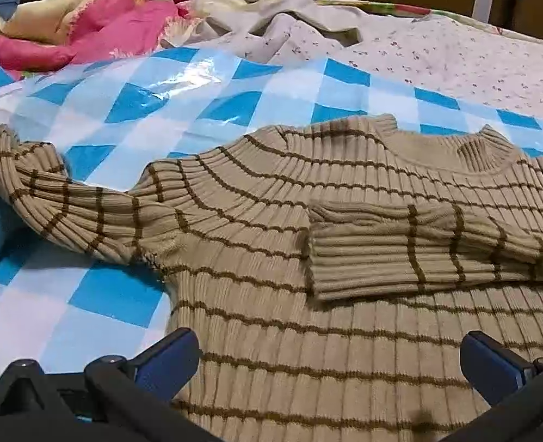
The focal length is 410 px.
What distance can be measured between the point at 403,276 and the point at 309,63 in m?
0.32

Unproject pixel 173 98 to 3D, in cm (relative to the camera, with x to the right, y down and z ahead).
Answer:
(-10.7, -12.9, 41.1)

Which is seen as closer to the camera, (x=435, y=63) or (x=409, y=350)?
(x=409, y=350)

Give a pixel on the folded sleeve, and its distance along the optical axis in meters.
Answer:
(436, 253), 0.224 meters

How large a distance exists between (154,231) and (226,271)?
0.05 m

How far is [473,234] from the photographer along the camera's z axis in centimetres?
21.7

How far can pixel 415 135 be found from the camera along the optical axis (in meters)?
0.35

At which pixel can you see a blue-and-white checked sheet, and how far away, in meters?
(240, 101), 0.391 meters

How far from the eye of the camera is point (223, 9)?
83.2cm

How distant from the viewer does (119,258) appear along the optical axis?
0.23m

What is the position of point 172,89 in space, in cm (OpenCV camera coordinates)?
(-11.2, -14.3, 42.0)

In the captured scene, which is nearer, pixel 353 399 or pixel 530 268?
pixel 353 399

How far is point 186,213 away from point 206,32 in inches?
19.79

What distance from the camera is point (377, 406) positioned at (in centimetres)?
15.7

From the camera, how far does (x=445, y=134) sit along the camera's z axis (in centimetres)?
36.8

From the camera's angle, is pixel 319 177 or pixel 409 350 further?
pixel 319 177

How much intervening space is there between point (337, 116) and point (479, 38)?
58.4cm

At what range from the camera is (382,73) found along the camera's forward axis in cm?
47.3

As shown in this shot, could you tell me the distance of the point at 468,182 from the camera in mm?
306
